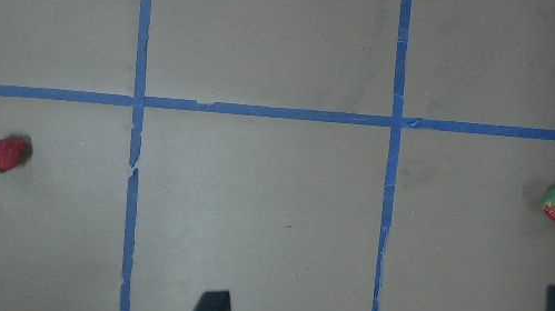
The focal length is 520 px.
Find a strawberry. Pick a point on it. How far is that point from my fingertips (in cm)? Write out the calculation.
Where the fingertips would meet: pixel (385, 300), depth: about 16.0 cm
Strawberry: pixel (7, 152), depth: about 46.2 cm
Ahead = object depth - fingertip depth = 46.2 - 16.0 = 30.2 cm
Right of the fingertips: about -31.7 cm
Down from the fingertips: about -2.4 cm
Distance = sqrt(ahead^2 + right^2 + down^2) = sqrt(30.2^2 + (-31.7)^2 + (-2.4)^2) = 43.8 cm
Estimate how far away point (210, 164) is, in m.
0.49
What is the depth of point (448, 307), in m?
0.50
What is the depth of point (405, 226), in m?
0.49
